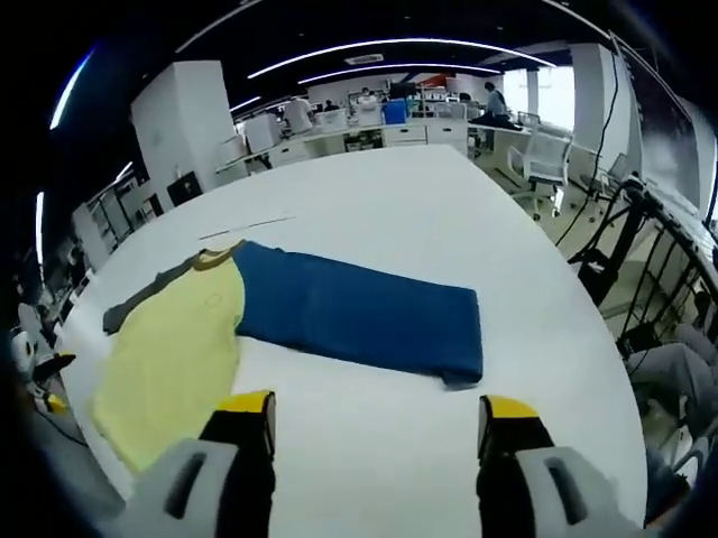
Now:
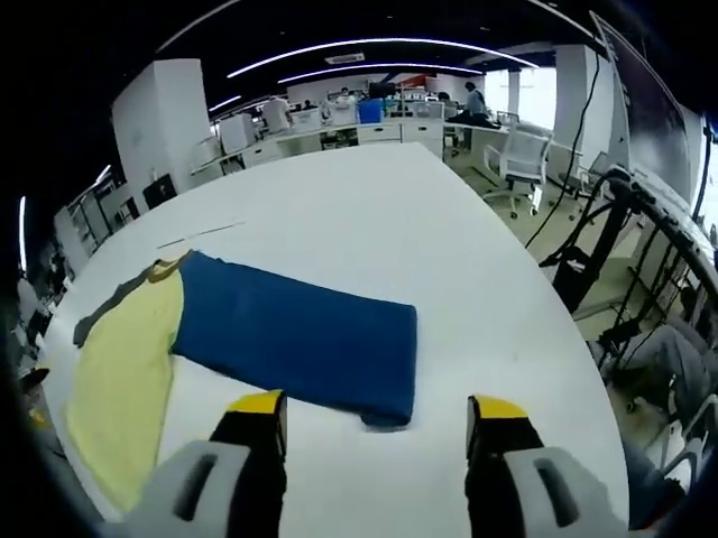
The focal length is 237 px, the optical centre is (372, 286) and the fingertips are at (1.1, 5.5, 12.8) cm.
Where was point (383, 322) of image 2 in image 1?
[446, 302]
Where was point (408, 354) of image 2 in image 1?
[472, 327]
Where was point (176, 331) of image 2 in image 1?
[241, 313]
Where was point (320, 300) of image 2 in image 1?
[386, 284]
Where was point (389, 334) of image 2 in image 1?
[453, 312]
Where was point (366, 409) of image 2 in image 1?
[443, 370]
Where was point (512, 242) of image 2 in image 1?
[543, 240]
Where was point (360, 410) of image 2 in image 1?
[439, 371]
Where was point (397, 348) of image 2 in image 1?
[462, 322]
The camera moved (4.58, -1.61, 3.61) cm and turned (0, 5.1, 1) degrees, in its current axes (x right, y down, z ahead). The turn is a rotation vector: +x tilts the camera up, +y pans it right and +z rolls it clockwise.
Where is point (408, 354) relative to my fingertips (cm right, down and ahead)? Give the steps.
In image 1: (472, 327)
Lens distortion: too large to triangulate
Depth by eye ~ 17.5 cm
Right of the camera ~ 2.8 cm
Down from the camera ~ 5.2 cm
From the fingertips = (right, down, depth) - fingertips = (2.8, 5.2, 17.5) - (1.1, 5.5, 12.8) = (1.7, -0.3, 4.7) cm
Would the fingertips close on that exact spot? no
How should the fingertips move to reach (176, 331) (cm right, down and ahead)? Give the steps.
In image 1: (241, 313)
Lens distortion: too large to triangulate
Depth by eye ~ 20.9 cm
Right of the camera ~ -23.6 cm
Down from the camera ~ 5.3 cm
From the fingertips = (right, down, depth) - fingertips = (-23.6, 5.3, 20.9) - (1.1, 5.5, 12.8) = (-24.7, -0.2, 8.1) cm
Would the fingertips close on that exact spot? no
